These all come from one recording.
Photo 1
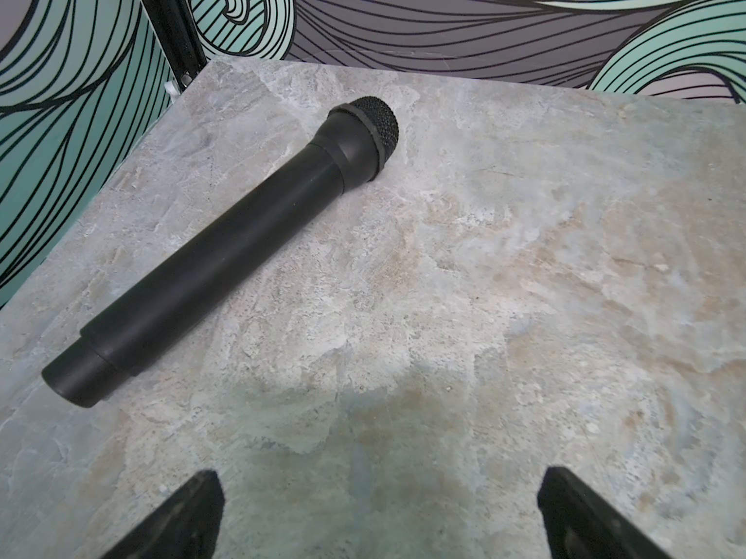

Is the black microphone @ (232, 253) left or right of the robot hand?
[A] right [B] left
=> [B] left
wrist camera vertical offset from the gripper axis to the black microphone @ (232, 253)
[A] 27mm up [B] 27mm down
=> [A] 27mm up
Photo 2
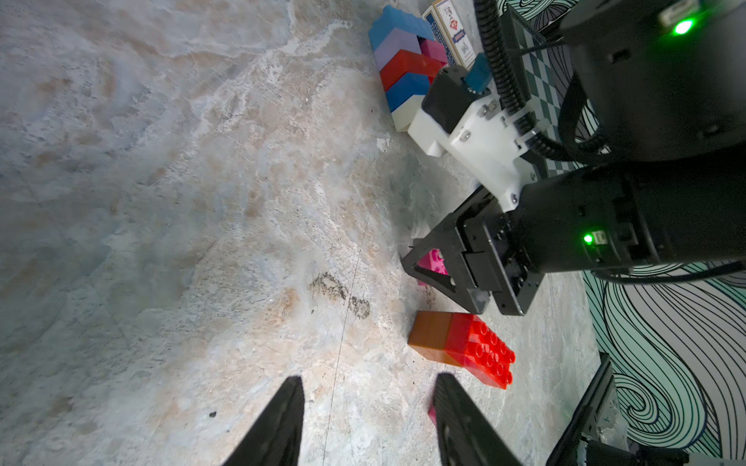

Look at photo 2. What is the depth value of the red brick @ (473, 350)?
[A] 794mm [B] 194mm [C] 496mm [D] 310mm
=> [B] 194mm
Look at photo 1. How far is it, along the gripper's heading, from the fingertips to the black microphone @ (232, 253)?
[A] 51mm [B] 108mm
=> [B] 108mm
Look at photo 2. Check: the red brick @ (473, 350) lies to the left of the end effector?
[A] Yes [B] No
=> [B] No
